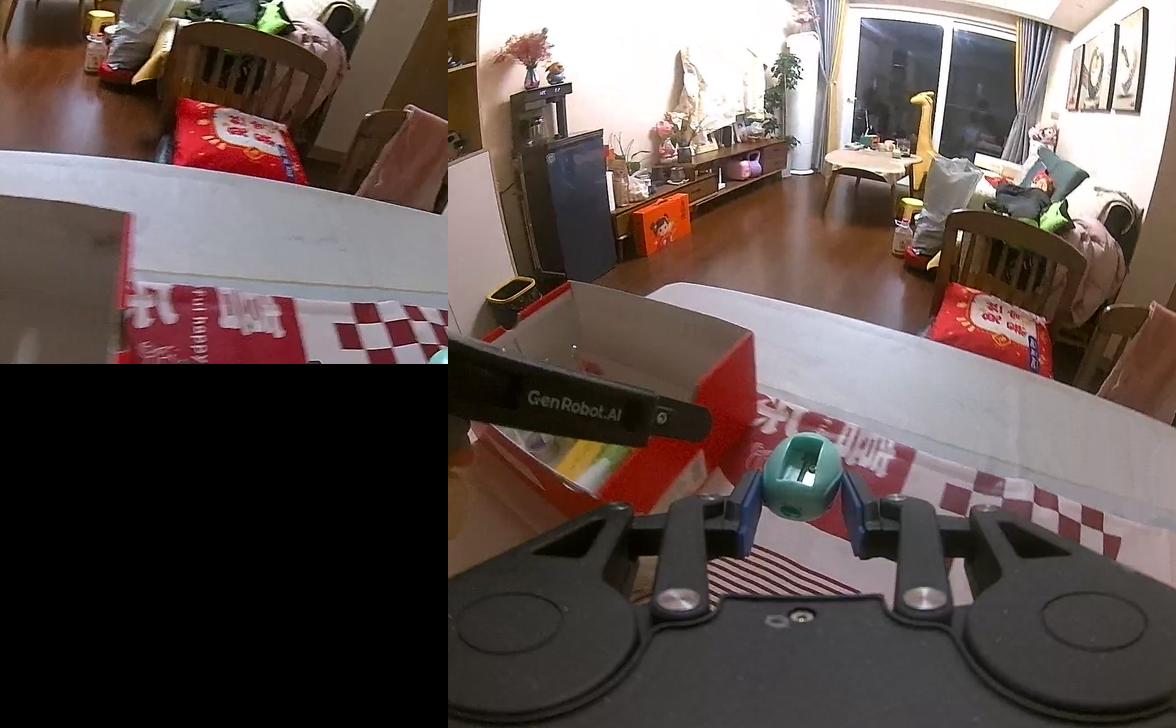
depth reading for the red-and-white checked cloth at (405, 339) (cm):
40.1
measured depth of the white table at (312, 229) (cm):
53.4
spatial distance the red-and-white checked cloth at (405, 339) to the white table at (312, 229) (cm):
18.4
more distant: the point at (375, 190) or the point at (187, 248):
point at (375, 190)
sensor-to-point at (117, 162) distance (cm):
54.1
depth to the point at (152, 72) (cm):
199.6
